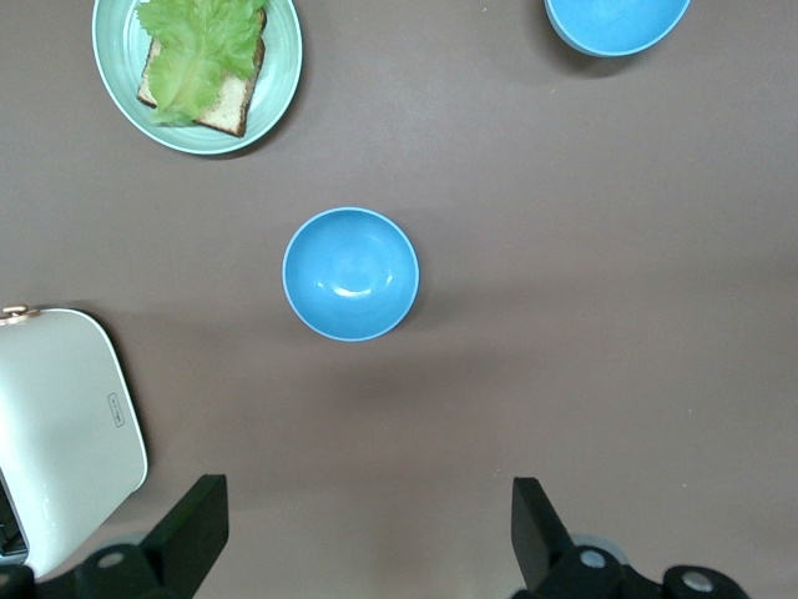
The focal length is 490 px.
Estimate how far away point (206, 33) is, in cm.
44.5
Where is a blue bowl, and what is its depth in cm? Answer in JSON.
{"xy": [350, 262], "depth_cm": 51.2}
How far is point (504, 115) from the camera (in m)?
0.492
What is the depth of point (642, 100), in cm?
48.7
